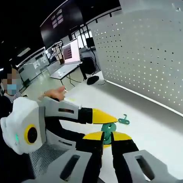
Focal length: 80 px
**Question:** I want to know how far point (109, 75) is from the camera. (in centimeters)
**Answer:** 46.8

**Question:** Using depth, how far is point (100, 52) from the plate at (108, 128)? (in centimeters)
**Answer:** 40.9

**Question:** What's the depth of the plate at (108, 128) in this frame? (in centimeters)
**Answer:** 12.6

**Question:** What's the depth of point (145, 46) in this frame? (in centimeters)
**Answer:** 19.4

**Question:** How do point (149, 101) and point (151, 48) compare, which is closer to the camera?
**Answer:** point (151, 48)

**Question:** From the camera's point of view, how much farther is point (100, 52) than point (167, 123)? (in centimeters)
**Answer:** 24.1

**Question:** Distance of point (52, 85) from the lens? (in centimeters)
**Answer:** 328.9

